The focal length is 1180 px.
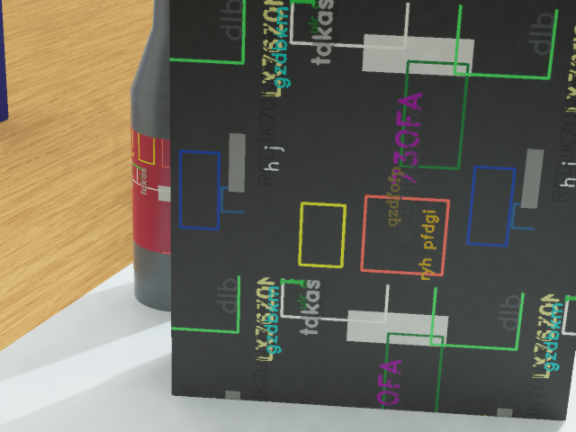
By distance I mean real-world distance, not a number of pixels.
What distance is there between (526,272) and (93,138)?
2.756m

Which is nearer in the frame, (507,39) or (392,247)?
(507,39)

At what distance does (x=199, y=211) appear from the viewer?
611 millimetres

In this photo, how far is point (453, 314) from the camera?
62.3cm

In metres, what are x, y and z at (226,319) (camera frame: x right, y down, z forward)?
(-0.033, 0.056, 0.633)

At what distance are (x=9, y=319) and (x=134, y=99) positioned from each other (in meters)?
1.632

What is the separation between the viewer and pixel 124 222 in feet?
8.923

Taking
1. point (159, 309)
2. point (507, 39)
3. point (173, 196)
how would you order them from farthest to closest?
point (159, 309) → point (173, 196) → point (507, 39)

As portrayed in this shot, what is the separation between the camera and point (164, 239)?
0.730 meters

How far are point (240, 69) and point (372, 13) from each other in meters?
0.070

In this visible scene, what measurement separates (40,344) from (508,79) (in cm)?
32.0

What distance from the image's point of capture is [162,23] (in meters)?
0.696

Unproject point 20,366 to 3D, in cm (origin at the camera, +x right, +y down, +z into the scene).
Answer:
(-15.4, 8.7, 67.8)

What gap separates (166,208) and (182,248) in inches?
4.20

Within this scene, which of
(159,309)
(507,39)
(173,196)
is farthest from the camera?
(159,309)

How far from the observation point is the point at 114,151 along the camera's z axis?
317.6 centimetres

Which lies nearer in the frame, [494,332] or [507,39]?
[507,39]

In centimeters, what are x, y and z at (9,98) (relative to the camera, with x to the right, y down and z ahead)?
(-84.9, -35.8, 359.7)

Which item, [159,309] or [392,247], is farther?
[159,309]

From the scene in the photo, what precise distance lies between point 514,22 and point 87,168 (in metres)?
2.560

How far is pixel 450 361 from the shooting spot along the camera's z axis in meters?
0.633

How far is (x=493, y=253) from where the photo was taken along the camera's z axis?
1.995 ft

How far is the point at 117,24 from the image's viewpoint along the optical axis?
454.3 cm
